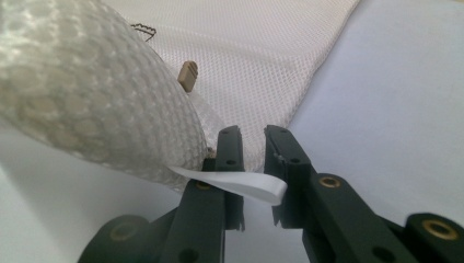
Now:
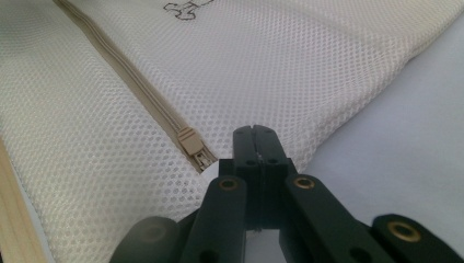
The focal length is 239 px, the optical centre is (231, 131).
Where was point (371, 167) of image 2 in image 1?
hidden
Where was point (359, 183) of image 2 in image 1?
hidden
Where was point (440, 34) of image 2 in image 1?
[327, 60]
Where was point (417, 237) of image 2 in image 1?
on the gripper
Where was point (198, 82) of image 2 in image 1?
hidden
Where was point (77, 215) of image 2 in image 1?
out of view
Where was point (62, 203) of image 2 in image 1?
out of view
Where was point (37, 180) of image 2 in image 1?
out of view
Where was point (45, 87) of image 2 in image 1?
out of view
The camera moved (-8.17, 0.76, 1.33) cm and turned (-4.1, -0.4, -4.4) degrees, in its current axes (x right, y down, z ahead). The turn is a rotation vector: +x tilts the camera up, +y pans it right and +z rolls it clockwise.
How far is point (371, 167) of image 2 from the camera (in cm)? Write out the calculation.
Same point in image 1: hidden, so can't triangulate
Depth ≈ 13.7 cm
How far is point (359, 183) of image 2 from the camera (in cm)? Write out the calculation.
Same point in image 1: hidden, so can't triangulate
Depth ≈ 13.2 cm
